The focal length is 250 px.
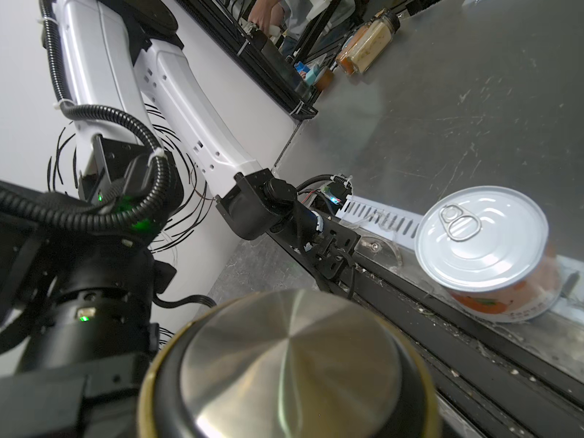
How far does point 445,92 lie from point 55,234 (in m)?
0.436

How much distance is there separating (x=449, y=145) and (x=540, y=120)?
77 mm

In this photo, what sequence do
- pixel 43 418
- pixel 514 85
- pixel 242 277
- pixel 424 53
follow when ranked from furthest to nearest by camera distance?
pixel 242 277, pixel 424 53, pixel 514 85, pixel 43 418

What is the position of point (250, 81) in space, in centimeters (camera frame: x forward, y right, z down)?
(60.4, -10.3, -31.7)

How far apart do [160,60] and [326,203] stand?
0.299 metres

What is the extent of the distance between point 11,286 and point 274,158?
1.945 ft

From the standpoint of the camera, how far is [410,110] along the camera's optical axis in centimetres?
37.5

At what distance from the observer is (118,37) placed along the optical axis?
26.1 centimetres

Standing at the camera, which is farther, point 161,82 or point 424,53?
point 424,53

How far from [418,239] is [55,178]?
0.650 m

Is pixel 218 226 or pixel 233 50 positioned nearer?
pixel 233 50

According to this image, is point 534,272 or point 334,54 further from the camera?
point 334,54

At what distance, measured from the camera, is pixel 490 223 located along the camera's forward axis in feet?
0.554

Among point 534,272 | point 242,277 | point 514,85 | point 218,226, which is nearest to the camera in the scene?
point 534,272

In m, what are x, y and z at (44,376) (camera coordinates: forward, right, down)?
(0.085, -0.087, 0.052)

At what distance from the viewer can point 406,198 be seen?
0.306m

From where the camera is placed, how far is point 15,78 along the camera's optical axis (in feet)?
1.414

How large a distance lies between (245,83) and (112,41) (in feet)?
1.244

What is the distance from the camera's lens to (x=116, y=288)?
146 millimetres

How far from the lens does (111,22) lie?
0.260 m

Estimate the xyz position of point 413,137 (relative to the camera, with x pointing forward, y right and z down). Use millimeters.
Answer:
(344, 169, -106)

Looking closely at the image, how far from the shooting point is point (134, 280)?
0.160m

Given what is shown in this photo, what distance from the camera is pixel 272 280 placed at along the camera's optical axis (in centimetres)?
43.8
